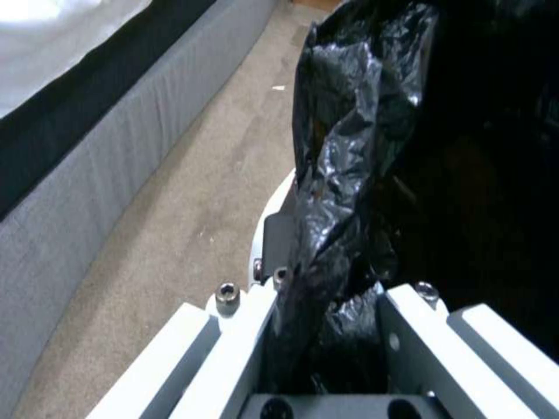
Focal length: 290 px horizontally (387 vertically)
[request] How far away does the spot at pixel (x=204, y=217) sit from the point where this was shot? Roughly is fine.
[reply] 25in
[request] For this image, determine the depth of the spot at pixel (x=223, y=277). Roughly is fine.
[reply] 22in
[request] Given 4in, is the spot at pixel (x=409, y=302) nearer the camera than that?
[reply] Yes
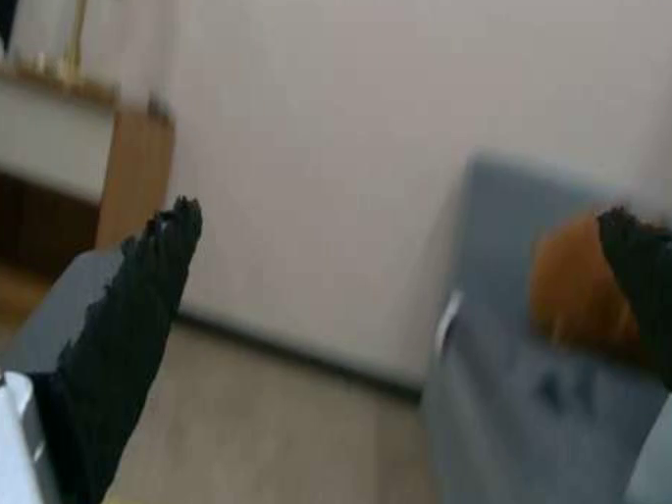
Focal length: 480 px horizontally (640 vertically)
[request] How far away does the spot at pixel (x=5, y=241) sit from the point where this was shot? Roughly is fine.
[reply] 51in
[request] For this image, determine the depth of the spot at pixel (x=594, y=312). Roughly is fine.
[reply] 33in
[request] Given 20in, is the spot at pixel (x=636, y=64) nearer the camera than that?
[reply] No
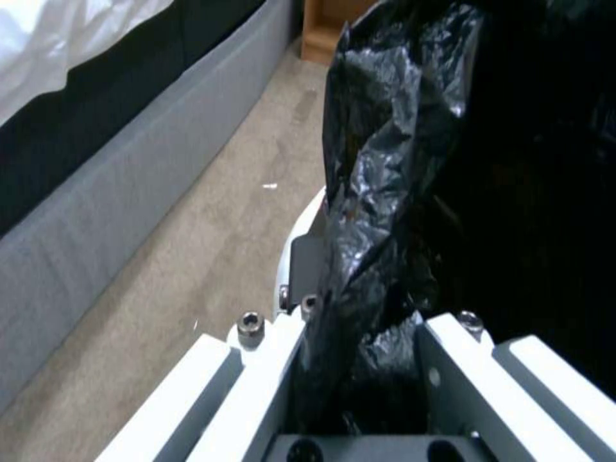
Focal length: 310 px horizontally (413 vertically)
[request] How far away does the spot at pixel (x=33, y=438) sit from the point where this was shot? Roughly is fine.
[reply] 17in
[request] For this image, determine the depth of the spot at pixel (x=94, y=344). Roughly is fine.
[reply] 20in
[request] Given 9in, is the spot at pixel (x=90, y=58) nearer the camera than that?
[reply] No
